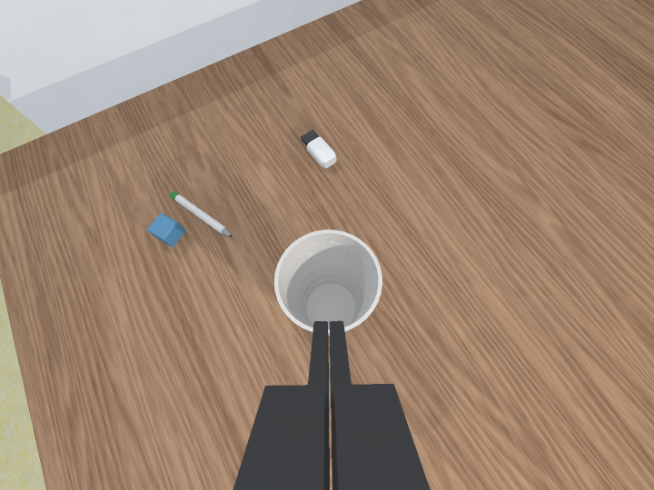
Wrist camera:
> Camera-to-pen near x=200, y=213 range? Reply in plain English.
40.7 centimetres, roughly.
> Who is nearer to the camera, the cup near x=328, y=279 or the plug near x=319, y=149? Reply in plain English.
The cup is closest.
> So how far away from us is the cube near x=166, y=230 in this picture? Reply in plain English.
About 38.2 centimetres from the camera.
